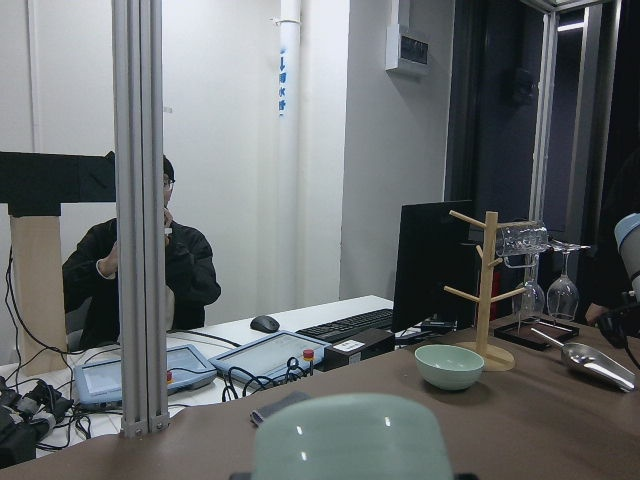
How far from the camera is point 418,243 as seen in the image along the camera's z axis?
3.906 ft

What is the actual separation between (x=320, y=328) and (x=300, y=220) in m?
1.484

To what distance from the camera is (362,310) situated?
1798mm

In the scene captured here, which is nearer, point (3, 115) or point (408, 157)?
point (3, 115)

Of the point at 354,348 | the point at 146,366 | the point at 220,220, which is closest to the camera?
the point at 146,366

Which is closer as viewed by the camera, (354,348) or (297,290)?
(354,348)

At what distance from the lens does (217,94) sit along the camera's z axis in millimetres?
2780

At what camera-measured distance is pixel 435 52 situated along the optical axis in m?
3.032

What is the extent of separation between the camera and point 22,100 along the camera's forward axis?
2226 mm

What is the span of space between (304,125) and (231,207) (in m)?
0.688

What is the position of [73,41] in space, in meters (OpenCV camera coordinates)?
(-1.229, -1.002, 2.305)

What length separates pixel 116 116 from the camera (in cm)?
65.1

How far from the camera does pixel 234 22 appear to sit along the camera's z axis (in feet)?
9.096

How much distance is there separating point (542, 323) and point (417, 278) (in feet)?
1.408

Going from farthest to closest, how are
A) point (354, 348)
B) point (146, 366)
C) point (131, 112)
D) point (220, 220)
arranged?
point (220, 220) → point (354, 348) → point (146, 366) → point (131, 112)

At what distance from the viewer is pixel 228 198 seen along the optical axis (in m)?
2.929

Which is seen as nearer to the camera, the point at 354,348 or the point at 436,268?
the point at 354,348

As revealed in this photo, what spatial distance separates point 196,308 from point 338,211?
4.167 feet

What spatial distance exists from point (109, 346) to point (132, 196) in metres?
0.865

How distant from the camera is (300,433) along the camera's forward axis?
0.119 m

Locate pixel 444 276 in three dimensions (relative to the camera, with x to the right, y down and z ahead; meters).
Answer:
(0.359, 0.098, 1.349)

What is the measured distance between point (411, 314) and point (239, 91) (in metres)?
2.123

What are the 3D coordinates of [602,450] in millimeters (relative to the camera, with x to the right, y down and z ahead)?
(433, 320, 711)
